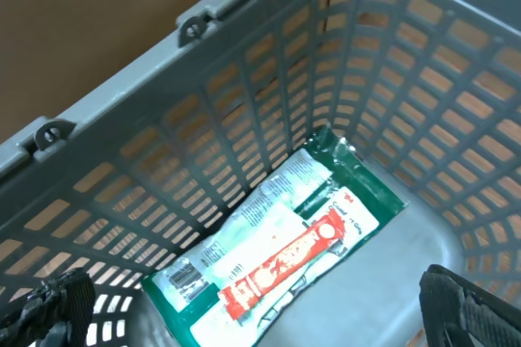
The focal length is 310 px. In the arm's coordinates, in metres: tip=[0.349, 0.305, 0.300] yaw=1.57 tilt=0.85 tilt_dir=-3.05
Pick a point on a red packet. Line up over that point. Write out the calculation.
Red packet: at (242, 294)
Where the gripper would land: (281, 298)
Gap right in the image ≈ -0.039 m
Gap up in the image ≈ 0.003 m
Image right, in the arm's axes = (cos(yaw), sin(yaw)) = (cos(1.57), sin(1.57)) = (0.001, 1.000)
Image up, in the arm's axes = (-sin(yaw), cos(yaw)) = (-1.000, 0.001)
Move = gap right · image right + gap up · image up = -0.039 · (0.001, 1.000) + 0.003 · (-1.000, 0.001) = (-0.003, -0.039) m
New position = tip + move = (0.349, 0.305) + (-0.003, -0.039) = (0.346, 0.266) m
Distance to move = √((-0.003)² + (-0.039)²) = 0.039 m
Lined up before moving (within 0.02 m)? 0.039 ≥ 0.02, so no
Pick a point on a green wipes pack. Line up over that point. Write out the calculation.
Green wipes pack: at (321, 181)
Where the gripper would land: (281, 298)
Gap right in the image ≈ 0.051 m
Gap up in the image ≈ 0.130 m
Image right, in the arm's axes = (cos(yaw), sin(yaw)) = (cos(1.57), sin(1.57)) = (0.001, 1.000)
Image up, in the arm's axes = (-sin(yaw), cos(yaw)) = (-1.000, 0.001)
Move = gap right · image right + gap up · image up = 0.051 · (0.001, 1.000) + 0.130 · (-1.000, 0.001) = (-0.130, 0.051) m
New position = tip + move = (0.349, 0.305) + (-0.130, 0.051) = (0.219, 0.356) m
Distance to move = √((-0.130)² + 0.051²) = 0.140 m
Lined up before moving (within 0.02 m)? 0.140 ≥ 0.02, so no
